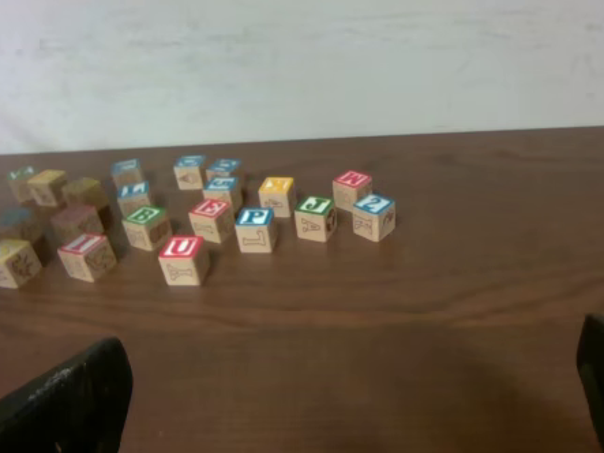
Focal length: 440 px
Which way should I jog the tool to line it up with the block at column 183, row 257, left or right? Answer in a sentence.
Relative to the end effector, the block at column 183, row 257 falls on the left.
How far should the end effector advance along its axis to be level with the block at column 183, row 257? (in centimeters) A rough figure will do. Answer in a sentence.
Measured along the approach axis, the fingertips are short of the block at column 183, row 257 by 24cm.
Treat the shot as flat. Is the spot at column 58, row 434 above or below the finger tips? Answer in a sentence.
In the shot, the spot at column 58, row 434 is below the finger tips.
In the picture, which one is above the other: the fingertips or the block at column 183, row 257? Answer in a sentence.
The block at column 183, row 257 appears above the fingertips in the picture.
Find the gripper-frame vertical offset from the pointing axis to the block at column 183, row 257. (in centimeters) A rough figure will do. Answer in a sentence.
The TCP, moving up or down in the end effector's frame to center on the block at column 183, row 257, needs to go 12cm down.
